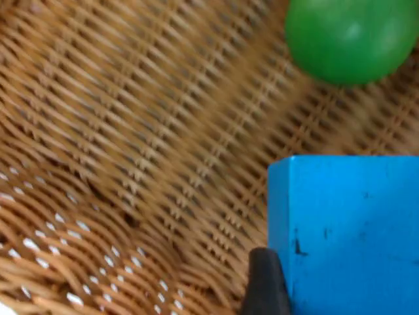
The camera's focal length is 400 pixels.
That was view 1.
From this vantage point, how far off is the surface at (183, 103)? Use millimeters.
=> 196
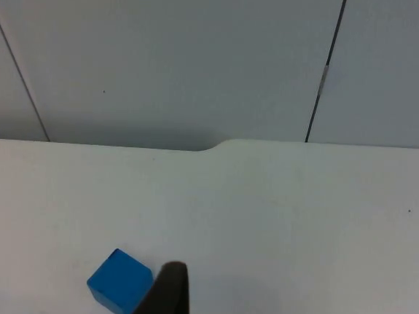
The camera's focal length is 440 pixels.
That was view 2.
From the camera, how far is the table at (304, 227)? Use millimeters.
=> 577
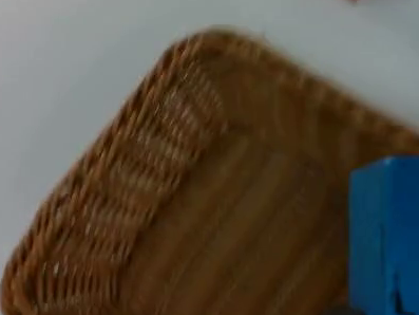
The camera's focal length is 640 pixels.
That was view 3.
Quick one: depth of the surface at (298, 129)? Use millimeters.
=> 341
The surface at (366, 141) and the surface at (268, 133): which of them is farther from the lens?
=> surface at (268, 133)
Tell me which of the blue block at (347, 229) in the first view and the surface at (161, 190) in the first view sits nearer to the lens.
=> blue block at (347, 229) in the first view
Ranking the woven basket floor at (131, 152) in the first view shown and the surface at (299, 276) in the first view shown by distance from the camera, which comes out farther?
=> woven basket floor at (131, 152) in the first view shown
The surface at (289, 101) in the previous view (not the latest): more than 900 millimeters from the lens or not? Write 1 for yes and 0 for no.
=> 0
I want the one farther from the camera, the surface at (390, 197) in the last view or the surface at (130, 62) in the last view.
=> surface at (130, 62) in the last view
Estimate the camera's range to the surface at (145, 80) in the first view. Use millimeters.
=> 196
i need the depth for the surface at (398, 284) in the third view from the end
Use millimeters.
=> 104
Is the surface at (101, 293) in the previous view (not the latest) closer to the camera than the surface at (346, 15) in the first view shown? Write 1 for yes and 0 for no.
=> 0
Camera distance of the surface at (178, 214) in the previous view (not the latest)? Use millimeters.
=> 592
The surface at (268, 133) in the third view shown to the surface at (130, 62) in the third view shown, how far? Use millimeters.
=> 108
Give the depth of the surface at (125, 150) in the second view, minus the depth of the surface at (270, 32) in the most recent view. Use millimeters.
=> 258
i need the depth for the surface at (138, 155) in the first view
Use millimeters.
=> 197
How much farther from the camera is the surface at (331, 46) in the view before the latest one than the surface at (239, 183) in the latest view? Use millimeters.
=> 155
